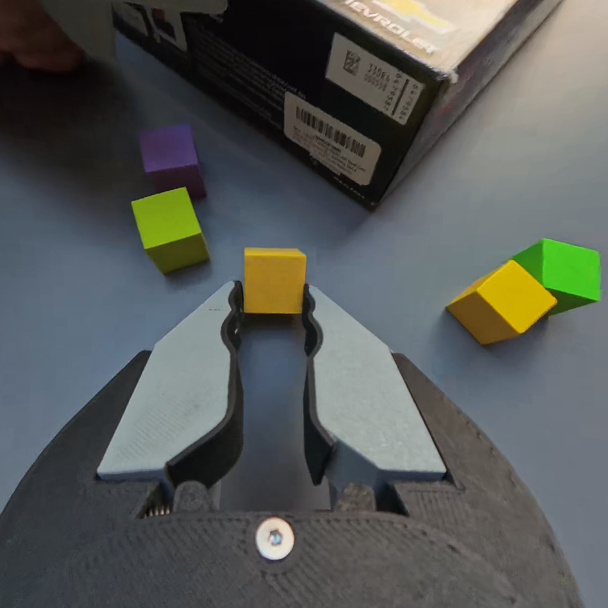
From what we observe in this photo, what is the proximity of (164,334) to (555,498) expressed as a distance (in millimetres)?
189

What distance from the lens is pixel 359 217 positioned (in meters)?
0.18

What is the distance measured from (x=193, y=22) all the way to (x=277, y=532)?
0.21m

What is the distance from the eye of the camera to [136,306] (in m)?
0.15

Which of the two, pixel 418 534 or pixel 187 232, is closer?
pixel 418 534

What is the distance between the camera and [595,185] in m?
0.21

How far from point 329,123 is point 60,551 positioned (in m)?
0.17

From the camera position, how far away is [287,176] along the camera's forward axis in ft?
0.60

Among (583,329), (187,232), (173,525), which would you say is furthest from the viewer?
(583,329)

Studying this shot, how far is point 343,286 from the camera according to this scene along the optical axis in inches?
6.57

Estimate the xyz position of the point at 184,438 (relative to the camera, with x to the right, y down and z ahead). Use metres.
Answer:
(-0.026, 0.029, 0.065)

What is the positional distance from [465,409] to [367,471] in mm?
110

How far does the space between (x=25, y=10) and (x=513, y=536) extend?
241 millimetres

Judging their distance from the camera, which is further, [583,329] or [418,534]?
[583,329]

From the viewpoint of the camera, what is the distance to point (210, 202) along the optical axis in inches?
6.79

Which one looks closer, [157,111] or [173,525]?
[173,525]

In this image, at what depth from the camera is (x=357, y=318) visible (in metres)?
0.16

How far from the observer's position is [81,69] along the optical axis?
0.619ft

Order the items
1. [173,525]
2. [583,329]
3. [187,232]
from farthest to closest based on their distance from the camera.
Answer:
[583,329]
[187,232]
[173,525]

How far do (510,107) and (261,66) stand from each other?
0.530 ft

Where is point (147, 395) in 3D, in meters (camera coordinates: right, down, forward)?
(-0.039, 0.023, 0.075)

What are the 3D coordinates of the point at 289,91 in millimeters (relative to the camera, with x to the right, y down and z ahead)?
(-8, -99, 155)

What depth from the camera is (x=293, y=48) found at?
137 mm
